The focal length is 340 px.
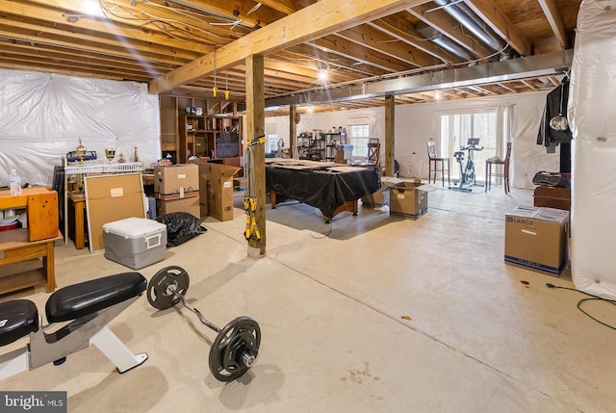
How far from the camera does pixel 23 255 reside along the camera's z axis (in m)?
2.71

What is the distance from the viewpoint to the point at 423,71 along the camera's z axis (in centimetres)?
573

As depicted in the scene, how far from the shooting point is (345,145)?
38.1 feet

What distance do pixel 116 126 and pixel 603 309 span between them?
21.7ft

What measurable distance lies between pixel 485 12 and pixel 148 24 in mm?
3273

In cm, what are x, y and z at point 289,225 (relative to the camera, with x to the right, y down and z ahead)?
(-28, 29, 508)

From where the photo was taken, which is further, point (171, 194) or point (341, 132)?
point (341, 132)

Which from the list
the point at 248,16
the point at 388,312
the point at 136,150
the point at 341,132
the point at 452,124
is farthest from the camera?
the point at 341,132

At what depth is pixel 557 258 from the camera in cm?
314

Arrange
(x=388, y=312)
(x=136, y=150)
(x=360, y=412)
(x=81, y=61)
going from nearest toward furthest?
(x=360, y=412) < (x=388, y=312) < (x=81, y=61) < (x=136, y=150)

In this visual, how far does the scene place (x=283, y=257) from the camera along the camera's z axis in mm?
3725

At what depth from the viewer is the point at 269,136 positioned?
49.4 feet

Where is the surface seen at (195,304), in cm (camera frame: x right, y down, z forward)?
(-88, 77, 267)

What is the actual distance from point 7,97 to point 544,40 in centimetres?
739

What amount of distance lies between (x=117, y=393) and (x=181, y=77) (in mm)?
4475

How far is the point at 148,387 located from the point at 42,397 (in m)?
0.52

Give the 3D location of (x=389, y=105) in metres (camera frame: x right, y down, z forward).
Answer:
(1.61, -2.01, 6.73)

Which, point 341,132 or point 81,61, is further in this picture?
point 341,132

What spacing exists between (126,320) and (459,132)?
32.6 ft

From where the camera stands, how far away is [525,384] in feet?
5.80

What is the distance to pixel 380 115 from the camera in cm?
1126

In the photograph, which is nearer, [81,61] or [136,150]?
[81,61]

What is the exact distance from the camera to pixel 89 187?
3855mm
